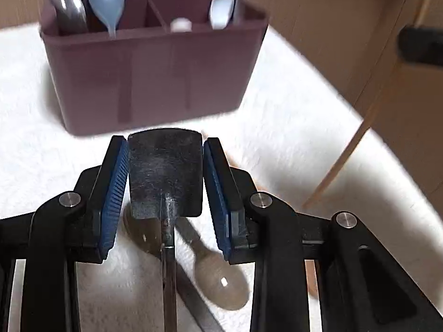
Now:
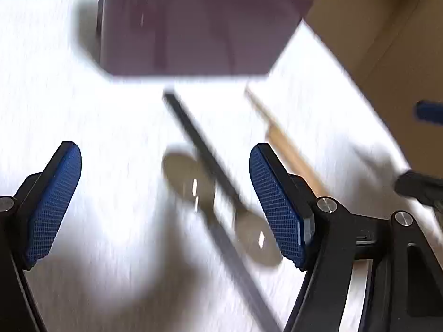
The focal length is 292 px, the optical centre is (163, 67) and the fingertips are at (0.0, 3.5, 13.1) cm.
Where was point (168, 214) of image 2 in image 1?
[131, 263]
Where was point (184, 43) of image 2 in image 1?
[139, 96]
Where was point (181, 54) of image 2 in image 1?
[142, 104]
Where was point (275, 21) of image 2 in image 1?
[233, 56]
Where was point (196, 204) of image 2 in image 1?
[157, 252]
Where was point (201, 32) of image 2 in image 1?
[154, 84]
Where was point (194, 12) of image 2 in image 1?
[140, 68]
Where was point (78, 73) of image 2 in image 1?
[46, 137]
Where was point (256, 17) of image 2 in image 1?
[211, 56]
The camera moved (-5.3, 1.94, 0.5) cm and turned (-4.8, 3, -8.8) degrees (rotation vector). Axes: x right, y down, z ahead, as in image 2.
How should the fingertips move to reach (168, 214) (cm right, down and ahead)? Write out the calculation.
Same point in image 1: (131, 263)
Lens distortion: too large to triangulate
Depth by eye ≈ 16.9 cm
Right of the camera ≈ 0.3 cm
Down from the camera ≈ 9.4 cm
Offset = (right, down, depth) − fingertips = (0.3, 9.4, 16.9) − (0.0, 3.5, 13.1) = (0.3, 5.9, 3.8) cm
Between the fingers? no
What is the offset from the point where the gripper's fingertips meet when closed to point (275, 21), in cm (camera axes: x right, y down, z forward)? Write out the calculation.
Same point in image 1: (233, 56)
Lens distortion: too large to triangulate
Depth by eye ≈ 23.6 cm
Right of the camera ≈ 9.6 cm
Down from the camera ≈ -3.9 cm
Offset = (right, down, depth) − fingertips = (9.6, -3.9, 23.6) − (0.0, 3.5, 13.1) = (9.6, -7.4, 10.5) cm
Between the fingers? no
